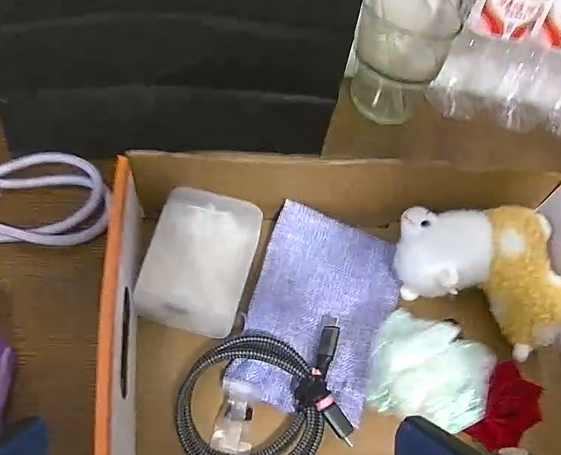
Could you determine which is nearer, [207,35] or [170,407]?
[170,407]

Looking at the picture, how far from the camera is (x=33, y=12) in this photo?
0.310 meters

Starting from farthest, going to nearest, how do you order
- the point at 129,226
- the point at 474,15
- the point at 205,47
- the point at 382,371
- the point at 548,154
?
the point at 548,154
the point at 474,15
the point at 205,47
the point at 129,226
the point at 382,371

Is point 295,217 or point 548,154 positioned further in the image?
point 548,154

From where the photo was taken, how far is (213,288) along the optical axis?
33.3 centimetres

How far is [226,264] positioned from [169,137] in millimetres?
130

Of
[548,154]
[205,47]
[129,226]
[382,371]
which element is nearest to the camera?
[382,371]

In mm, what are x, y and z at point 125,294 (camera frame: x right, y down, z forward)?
(-89, 38, 306)

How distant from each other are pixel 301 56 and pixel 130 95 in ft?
0.411

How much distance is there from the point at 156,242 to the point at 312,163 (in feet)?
0.366

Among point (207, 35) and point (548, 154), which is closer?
point (207, 35)

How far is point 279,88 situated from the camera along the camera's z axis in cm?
38.5

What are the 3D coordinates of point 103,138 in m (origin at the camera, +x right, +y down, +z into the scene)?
(-0.135, -0.071, 0.407)

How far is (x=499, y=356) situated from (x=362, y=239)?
0.428 feet

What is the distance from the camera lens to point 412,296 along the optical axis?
370mm

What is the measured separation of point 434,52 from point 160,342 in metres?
0.305

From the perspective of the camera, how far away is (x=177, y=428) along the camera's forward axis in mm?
299

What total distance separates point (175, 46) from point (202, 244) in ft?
0.444

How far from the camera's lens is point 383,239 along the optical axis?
40.2cm

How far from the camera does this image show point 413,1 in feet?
1.430

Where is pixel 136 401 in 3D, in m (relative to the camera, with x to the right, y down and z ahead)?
(-0.087, 0.106, 0.313)

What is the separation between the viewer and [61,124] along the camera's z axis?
38.9cm

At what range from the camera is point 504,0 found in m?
0.382
